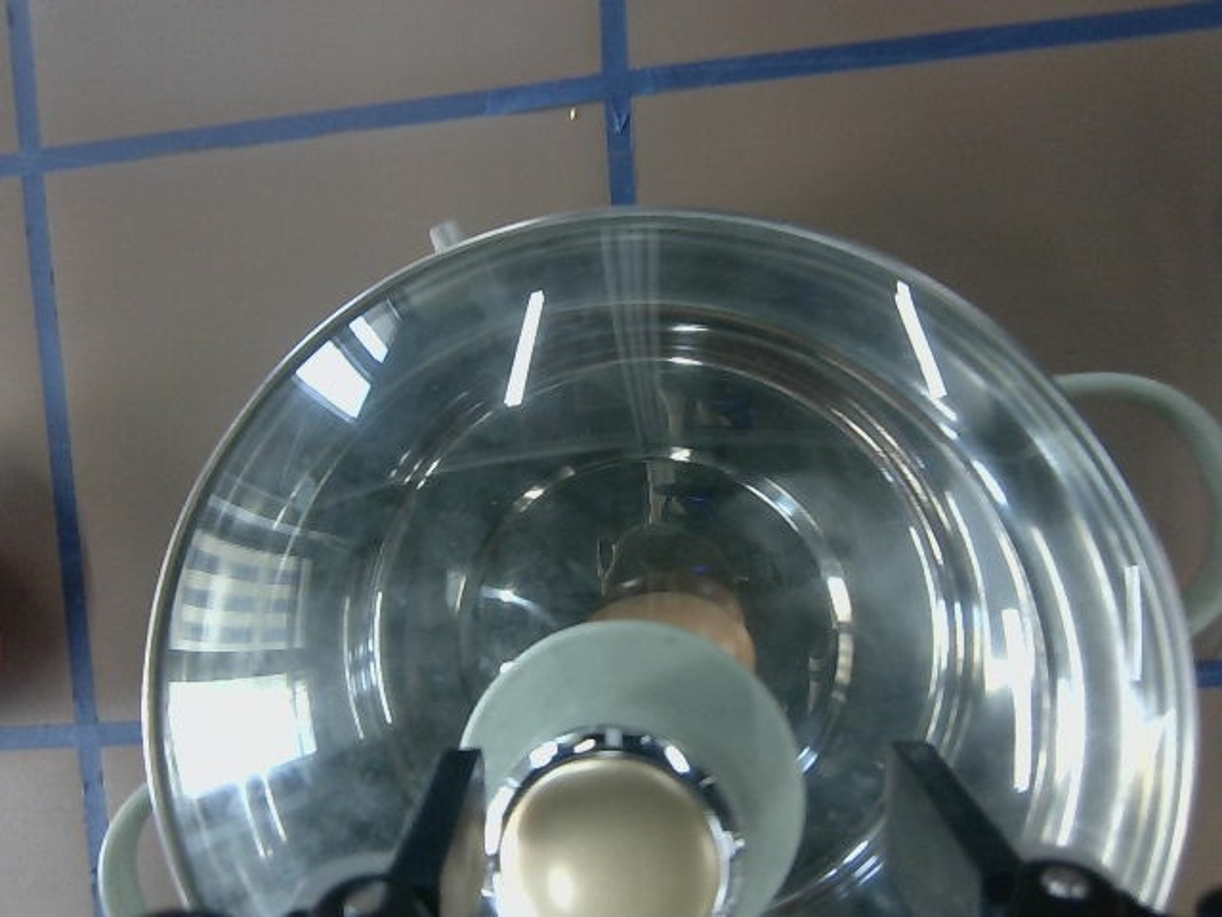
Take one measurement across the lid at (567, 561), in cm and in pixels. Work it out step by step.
Real size ≈ 22.9 cm
Edge pixels: (166, 563), (1163, 560)
Size in pixels = √((1163 - 166)² + (563 - 560)²) = 997 px
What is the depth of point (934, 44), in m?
0.322
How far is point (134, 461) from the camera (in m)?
0.359
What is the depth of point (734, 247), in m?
0.205
